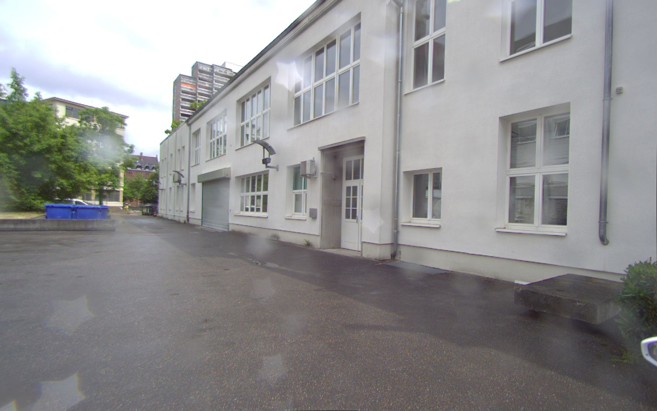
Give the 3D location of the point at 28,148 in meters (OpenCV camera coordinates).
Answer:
(-18.63, -3.55, 20.78)

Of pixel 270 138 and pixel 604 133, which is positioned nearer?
pixel 604 133

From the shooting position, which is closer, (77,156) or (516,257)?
(516,257)

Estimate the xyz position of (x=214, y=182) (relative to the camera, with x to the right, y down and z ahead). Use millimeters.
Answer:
(-7972, -1657, 22948)

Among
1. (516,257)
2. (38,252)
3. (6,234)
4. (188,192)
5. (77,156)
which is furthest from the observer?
(188,192)

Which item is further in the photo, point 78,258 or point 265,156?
point 265,156

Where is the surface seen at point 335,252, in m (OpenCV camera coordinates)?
(0.13, 1.37, 10.88)

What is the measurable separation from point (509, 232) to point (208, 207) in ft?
68.6

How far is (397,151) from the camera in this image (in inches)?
386

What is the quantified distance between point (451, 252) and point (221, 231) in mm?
12994

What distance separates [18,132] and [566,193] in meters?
27.9

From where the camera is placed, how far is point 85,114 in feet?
157

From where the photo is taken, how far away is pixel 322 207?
40.0 feet

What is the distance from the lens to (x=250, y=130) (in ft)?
62.4

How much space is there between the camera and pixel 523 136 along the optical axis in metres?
9.17

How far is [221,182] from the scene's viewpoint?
21.7 metres

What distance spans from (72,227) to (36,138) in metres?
11.2

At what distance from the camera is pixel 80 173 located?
921 inches

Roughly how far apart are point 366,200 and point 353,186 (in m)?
3.18

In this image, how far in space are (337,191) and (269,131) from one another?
5.35 m

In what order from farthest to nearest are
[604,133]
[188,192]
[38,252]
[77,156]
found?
[188,192] > [77,156] > [38,252] > [604,133]

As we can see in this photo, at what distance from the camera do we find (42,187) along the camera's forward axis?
24.6 meters

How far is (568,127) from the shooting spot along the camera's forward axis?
6.29 m
